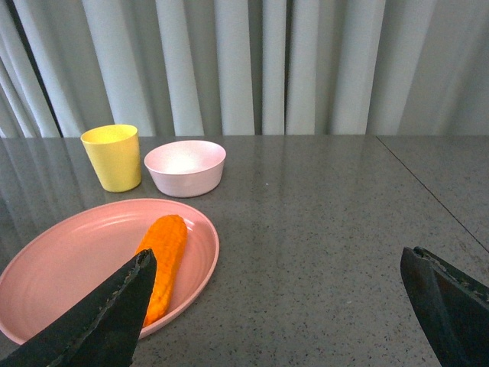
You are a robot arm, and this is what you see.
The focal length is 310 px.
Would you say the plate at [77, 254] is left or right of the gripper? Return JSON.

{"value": "left"}

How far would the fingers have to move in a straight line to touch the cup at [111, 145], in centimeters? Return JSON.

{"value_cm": 36.4}

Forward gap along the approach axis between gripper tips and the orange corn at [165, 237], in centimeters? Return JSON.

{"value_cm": 16.2}

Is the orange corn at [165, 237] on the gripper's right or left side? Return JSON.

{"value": "left"}

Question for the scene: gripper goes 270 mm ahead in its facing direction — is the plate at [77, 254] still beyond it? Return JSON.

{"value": false}

